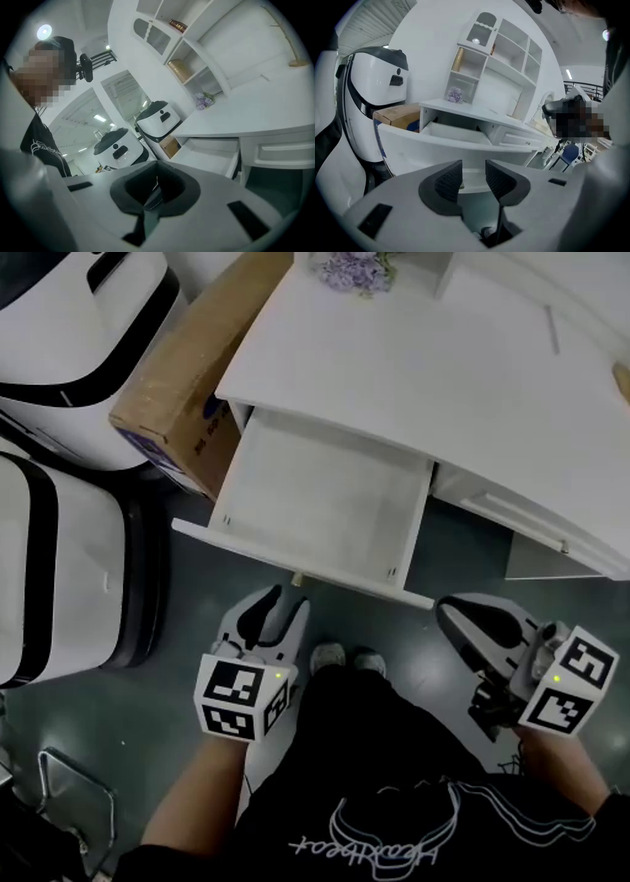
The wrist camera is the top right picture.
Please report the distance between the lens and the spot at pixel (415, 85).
around 677 mm
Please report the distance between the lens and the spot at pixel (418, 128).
around 418 mm
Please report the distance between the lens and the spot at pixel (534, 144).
around 527 mm
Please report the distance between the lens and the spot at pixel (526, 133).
around 440 mm
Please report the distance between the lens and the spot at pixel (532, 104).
around 1078 mm
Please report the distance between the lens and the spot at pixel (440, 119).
around 703 mm
